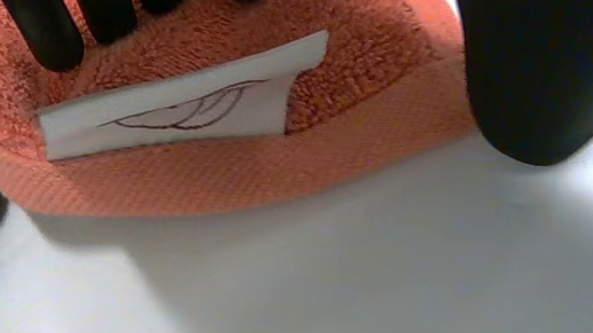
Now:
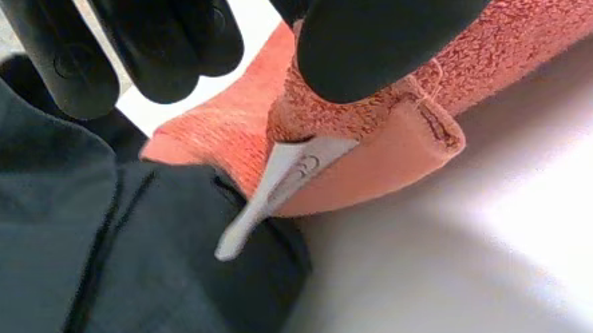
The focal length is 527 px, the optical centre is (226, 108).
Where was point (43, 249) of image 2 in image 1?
out of view
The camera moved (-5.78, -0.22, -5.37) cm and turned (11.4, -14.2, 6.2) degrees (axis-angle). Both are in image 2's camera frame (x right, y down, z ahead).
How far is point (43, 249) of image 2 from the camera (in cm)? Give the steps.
Match in image 1: out of view, so can't triangulate
Depth: about 18.5 cm
